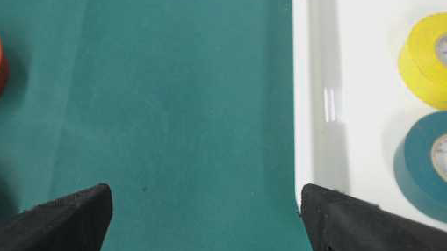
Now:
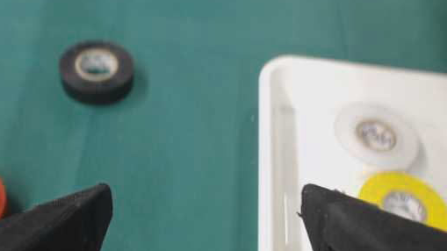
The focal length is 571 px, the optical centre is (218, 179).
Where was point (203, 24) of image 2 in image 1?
out of view
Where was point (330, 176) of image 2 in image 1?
[374, 23]
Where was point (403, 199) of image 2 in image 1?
out of view
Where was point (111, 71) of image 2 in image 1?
out of view
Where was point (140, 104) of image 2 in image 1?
out of view
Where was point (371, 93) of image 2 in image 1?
out of view
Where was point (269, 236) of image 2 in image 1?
[305, 83]
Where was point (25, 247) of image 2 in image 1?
on the gripper
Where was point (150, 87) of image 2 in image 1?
out of view
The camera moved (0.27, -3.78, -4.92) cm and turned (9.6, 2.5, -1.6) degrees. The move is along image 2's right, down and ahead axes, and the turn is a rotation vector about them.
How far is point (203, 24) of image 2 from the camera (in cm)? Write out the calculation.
In image 1: out of view, so can't triangulate
Depth ~ 58.8 cm
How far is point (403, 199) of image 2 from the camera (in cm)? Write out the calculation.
In image 1: out of view, so can't triangulate
Depth ~ 45.8 cm
